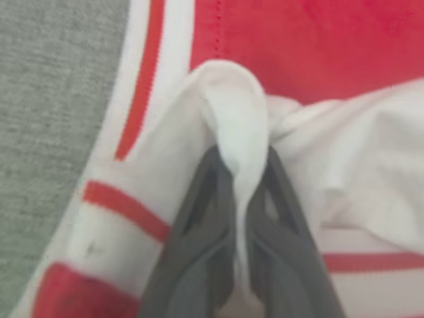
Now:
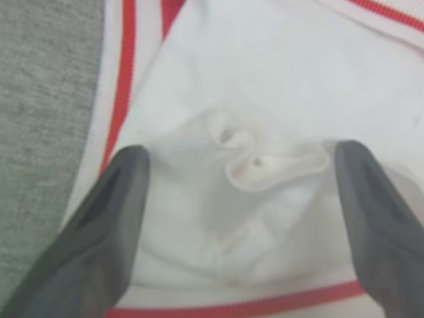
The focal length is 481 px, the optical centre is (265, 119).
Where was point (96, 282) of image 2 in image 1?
on the gripper
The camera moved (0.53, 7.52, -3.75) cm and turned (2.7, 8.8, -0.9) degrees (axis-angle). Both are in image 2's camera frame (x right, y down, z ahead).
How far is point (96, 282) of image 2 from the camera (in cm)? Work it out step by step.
Same point in image 1: it moves with the camera, so can't triangulate
Estimated depth ≈ 7.3 cm
